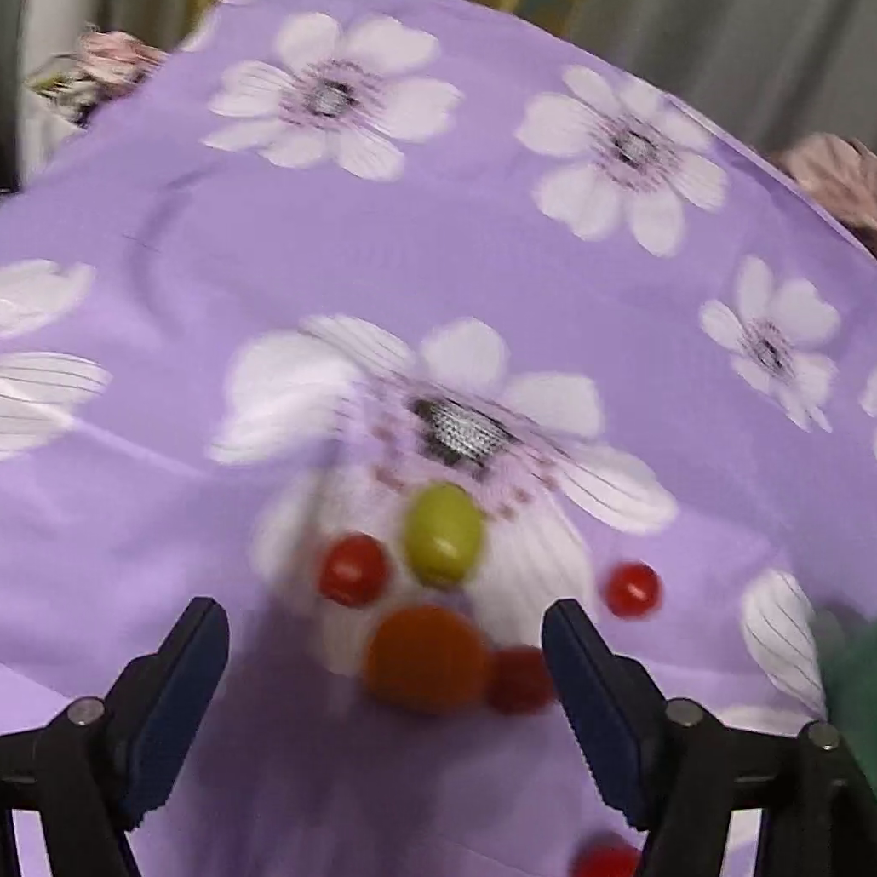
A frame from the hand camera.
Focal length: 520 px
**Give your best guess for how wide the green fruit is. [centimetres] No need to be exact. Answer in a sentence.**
A grasp on the green fruit requires a jaw opening of about 3 centimeters.

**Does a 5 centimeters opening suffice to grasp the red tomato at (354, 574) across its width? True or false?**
true

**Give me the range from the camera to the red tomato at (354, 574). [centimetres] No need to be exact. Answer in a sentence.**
From where the picture was taken, the red tomato at (354, 574) is about 18 centimeters away.

